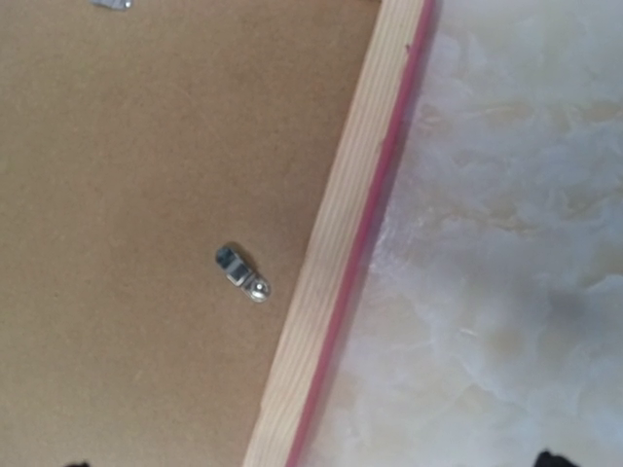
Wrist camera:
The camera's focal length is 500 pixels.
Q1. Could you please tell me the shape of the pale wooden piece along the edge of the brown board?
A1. Long, straight and narrow

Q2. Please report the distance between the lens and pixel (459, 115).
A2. Approximately 17.1 cm.

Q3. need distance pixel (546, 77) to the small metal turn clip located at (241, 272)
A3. Approximately 13.0 cm.

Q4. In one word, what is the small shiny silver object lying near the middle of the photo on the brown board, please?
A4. Clip

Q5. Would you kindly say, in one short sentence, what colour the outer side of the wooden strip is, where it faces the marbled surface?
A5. The outer side of the wooden strip is pink.

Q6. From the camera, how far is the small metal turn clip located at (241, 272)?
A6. 17.4 cm.

